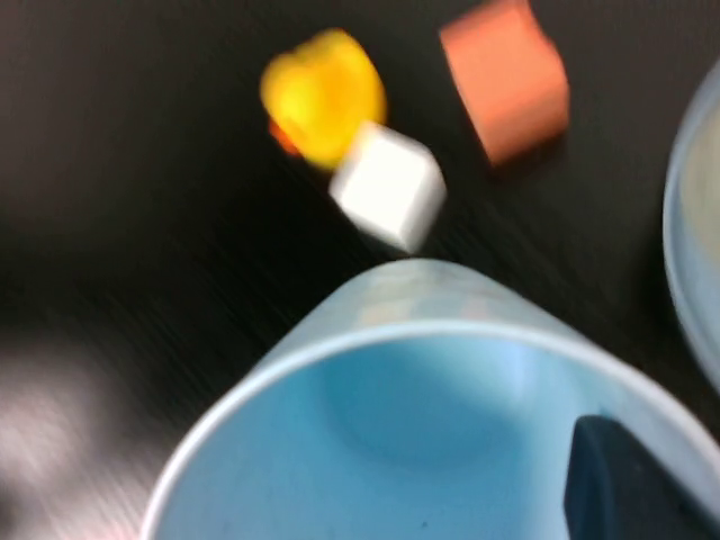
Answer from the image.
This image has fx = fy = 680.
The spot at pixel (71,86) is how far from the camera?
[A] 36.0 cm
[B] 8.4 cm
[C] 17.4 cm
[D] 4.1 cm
[A] 36.0 cm
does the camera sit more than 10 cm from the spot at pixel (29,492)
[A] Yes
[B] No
[A] Yes
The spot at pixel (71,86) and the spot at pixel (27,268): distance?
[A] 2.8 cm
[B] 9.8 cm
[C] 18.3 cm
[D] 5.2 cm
[B] 9.8 cm
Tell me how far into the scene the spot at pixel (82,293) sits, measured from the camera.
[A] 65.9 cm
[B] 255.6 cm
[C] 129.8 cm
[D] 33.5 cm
[D] 33.5 cm
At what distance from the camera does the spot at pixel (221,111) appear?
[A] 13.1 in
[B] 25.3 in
[A] 13.1 in
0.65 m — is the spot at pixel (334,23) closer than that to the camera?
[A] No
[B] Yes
[B] Yes
